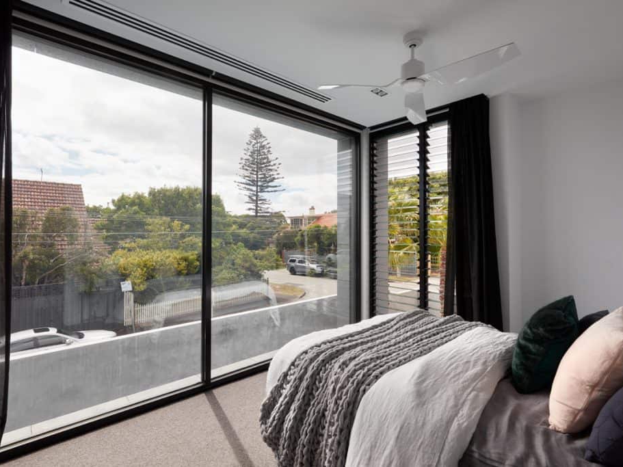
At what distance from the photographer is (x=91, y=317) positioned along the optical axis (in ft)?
7.79

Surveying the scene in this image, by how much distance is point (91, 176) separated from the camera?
7.78 feet

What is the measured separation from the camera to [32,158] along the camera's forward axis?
213 centimetres

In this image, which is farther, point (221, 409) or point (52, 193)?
point (221, 409)

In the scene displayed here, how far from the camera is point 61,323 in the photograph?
2256 mm

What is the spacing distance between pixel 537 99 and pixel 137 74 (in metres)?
3.48

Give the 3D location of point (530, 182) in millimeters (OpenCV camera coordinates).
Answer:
(2070, -485, 3379)

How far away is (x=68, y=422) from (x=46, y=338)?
589mm

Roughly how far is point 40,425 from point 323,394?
1.90m

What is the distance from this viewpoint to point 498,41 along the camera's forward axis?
93.3 inches

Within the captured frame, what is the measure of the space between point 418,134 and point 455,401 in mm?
3195

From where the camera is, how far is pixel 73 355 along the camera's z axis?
2.31 meters

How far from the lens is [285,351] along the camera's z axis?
6.55ft

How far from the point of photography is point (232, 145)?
3.14 metres

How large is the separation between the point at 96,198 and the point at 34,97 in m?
0.69

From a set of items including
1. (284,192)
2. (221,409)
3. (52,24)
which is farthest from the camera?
(284,192)

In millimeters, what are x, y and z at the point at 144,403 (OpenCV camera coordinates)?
(-1231, 1256, 2575)

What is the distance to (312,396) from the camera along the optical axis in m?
1.71

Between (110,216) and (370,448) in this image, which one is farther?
(110,216)

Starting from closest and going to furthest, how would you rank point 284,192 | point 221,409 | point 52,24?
1. point 52,24
2. point 221,409
3. point 284,192

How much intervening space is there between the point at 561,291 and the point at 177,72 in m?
3.78

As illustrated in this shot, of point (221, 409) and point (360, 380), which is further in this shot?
point (221, 409)

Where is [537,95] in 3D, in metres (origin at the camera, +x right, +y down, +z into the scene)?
(2.05, -1.26, 3.25)
